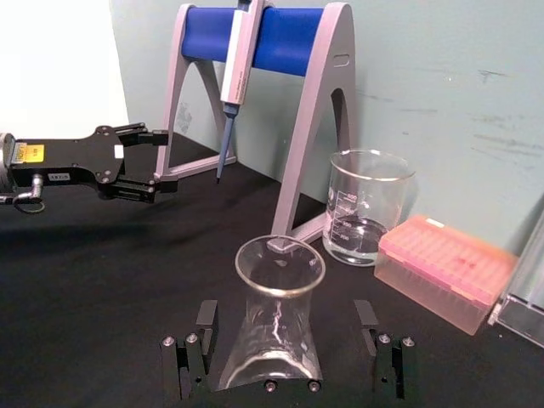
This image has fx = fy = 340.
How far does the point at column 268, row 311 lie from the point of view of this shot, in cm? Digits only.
16.5
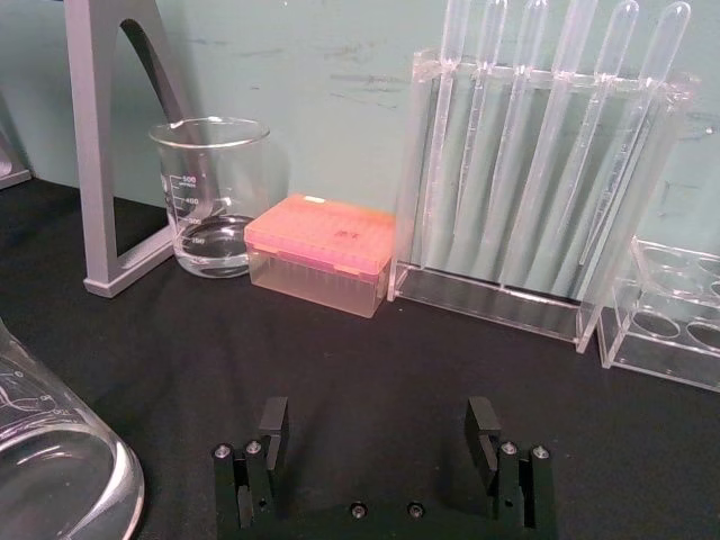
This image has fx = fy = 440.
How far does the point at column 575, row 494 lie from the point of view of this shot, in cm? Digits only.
22.7
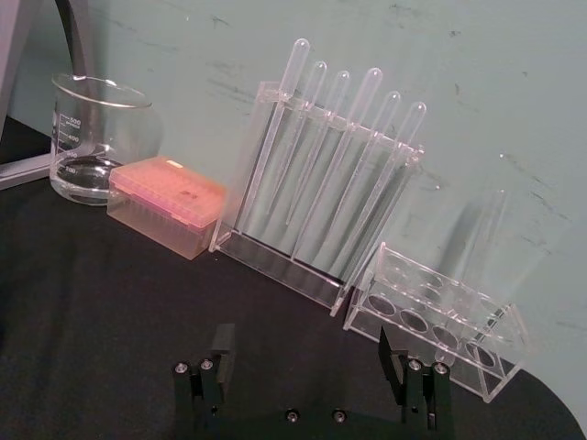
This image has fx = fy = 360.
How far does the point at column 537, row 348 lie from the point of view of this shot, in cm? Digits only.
39.7
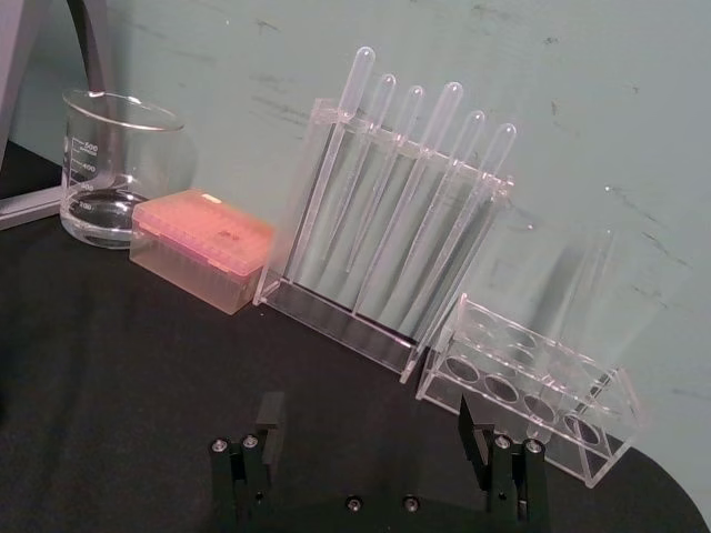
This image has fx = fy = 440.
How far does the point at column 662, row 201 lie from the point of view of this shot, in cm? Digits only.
33.5
